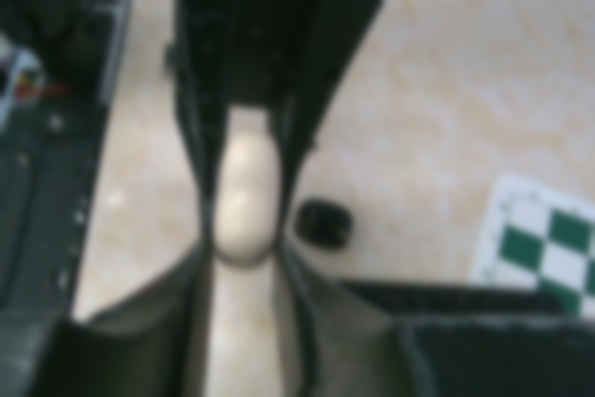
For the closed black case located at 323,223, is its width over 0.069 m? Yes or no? no
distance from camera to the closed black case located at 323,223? Roughly 0.345 m.
